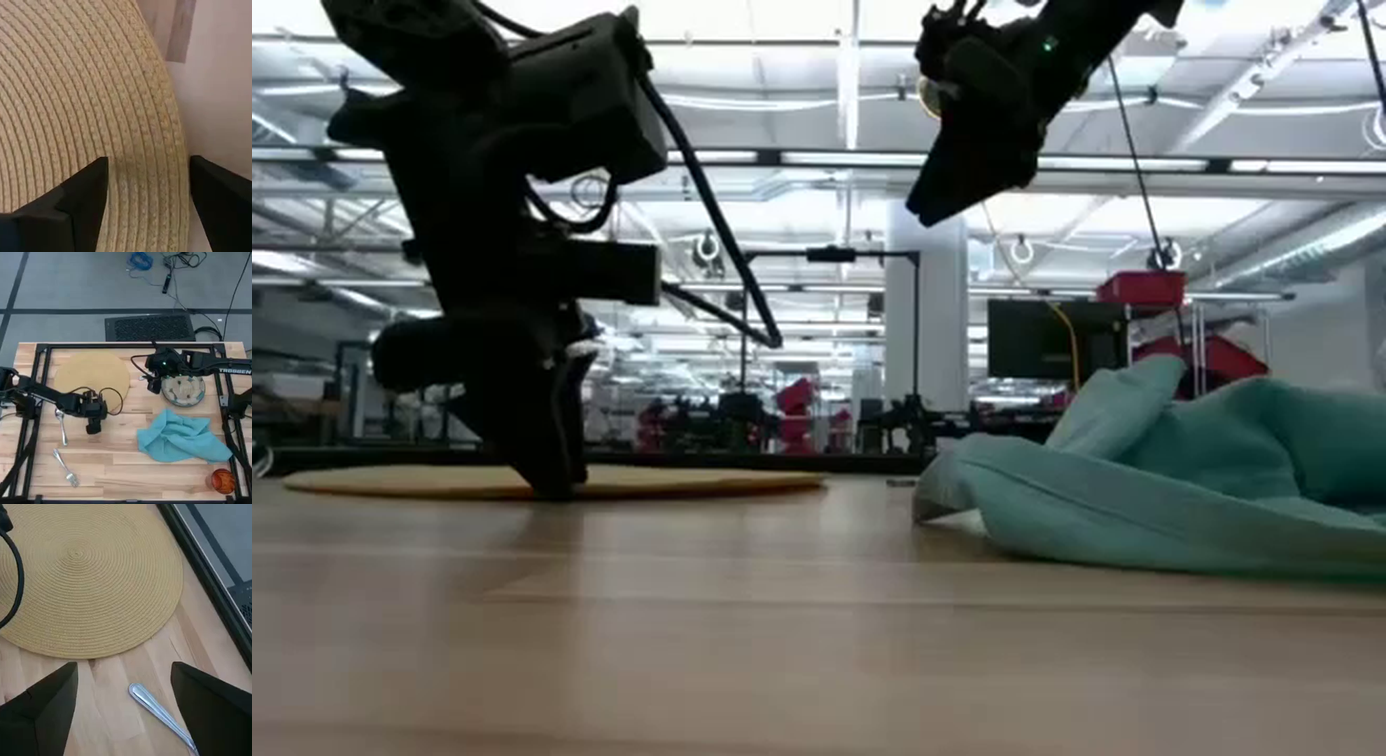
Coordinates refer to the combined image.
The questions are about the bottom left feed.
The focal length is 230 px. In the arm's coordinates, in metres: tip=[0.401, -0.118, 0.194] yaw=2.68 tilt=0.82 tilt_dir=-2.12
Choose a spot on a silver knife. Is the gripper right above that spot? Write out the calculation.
Silver knife: pixel (157, 713)
Where the gripper would land: (95, 716)
Error right in the image ≈ 0.081 m
Error up in the image ≈ 0.005 m
Image right, in the arm's axes = (cos(yaw), sin(yaw)) = (cos(2.68), sin(2.68)) = (-0.895, 0.445)
Image up, in the arm's axes = (-sin(yaw), cos(yaw)) = (-0.445, -0.895)
Move = error right · image right + error up · image up = 0.081 · (-0.895, 0.445) + 0.005 · (-0.445, -0.895) = (-0.075, 0.032) m
Target = tip + move = (0.401, -0.118) + (-0.075, 0.032) = (0.326, -0.086) m
Distance to move = √((-0.075)² + 0.032²) = 0.082 m
Lined up (within 0.02 m)? 0.082 ≥ 0.02, so no
